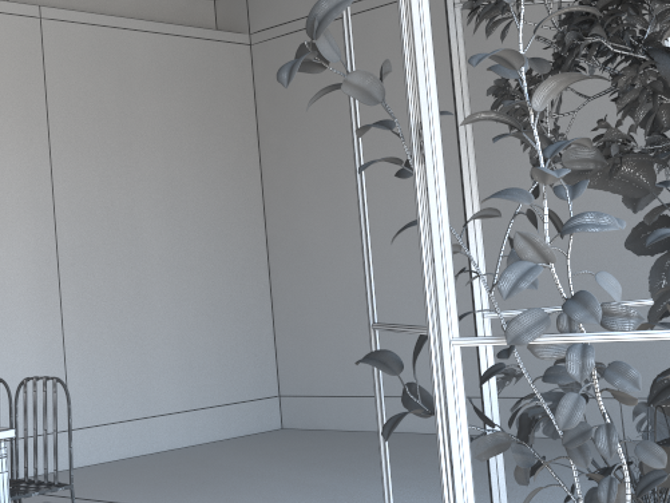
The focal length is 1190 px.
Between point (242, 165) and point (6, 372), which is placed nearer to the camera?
point (6, 372)

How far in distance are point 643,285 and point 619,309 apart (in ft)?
21.1

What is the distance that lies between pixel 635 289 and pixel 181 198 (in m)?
4.05

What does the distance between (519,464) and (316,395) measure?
309 inches

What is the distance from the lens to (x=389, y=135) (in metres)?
10.6

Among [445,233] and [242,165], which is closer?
[445,233]

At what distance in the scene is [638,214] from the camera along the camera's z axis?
9.11m

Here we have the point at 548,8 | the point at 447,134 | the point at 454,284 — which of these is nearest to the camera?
the point at 454,284

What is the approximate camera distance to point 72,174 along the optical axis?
9.85 m

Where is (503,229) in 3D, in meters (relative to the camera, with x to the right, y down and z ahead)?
(1.35, -0.18, 9.86)

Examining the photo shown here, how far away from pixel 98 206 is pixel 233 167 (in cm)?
172

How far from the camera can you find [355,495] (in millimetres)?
7526

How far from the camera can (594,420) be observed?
940cm

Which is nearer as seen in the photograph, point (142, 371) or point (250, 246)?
point (142, 371)

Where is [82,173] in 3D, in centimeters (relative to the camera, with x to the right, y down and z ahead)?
(-215, -67, 993)

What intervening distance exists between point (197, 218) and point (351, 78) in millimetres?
7726

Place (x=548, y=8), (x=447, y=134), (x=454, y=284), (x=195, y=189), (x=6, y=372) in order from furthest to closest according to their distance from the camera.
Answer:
1. (x=195, y=189)
2. (x=447, y=134)
3. (x=6, y=372)
4. (x=548, y=8)
5. (x=454, y=284)

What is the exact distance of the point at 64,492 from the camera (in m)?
8.34

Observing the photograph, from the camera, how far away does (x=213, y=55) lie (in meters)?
11.2

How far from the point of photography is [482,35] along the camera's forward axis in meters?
9.93

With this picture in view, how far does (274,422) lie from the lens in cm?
1145

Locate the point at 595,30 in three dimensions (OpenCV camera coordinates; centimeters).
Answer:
(79, -68, 373)

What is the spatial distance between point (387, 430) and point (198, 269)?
752 cm
